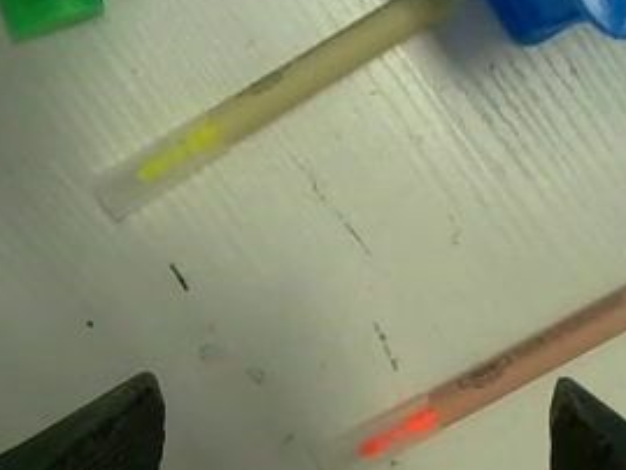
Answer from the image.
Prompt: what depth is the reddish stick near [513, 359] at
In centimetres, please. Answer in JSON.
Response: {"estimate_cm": 27.8}

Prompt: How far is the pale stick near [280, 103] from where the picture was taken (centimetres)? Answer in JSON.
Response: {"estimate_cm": 26.1}

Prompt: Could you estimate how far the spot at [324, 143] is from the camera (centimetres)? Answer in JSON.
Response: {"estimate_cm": 26.9}

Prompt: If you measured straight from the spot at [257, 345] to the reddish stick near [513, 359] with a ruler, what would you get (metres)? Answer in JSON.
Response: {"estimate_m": 0.079}

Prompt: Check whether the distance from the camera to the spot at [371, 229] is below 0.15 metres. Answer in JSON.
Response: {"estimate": false}

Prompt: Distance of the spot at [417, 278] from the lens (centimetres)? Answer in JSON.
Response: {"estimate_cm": 27.5}

